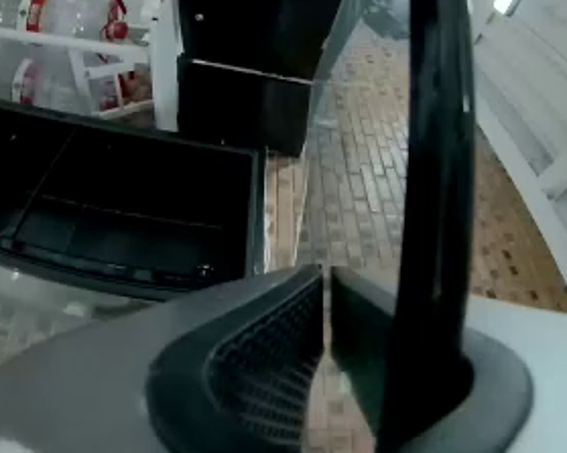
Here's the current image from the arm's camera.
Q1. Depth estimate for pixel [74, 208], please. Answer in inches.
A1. 33.8 inches

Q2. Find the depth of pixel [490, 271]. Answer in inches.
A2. 44.5 inches

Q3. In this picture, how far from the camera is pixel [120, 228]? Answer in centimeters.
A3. 87.1 centimeters

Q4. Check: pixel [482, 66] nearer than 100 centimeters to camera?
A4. no

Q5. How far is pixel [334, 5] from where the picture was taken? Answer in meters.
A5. 0.572 meters

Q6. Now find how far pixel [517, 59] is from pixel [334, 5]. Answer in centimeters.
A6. 218.1 centimeters

